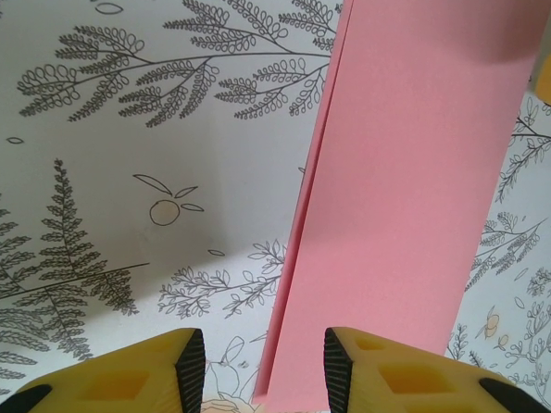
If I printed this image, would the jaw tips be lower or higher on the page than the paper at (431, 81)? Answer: lower
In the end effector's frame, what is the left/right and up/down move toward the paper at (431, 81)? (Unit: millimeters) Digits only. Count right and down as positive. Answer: 63, -57
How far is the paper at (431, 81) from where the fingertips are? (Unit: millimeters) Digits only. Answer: 112
